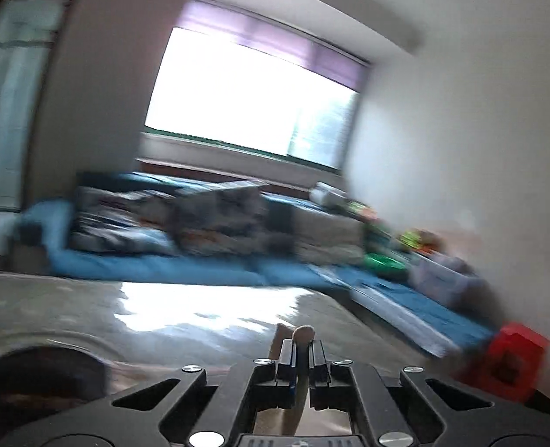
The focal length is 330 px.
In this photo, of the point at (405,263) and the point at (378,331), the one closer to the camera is the point at (378,331).
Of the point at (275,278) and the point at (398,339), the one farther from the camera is the point at (275,278).
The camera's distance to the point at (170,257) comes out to 1.71 meters.
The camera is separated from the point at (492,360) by 1.35 meters.
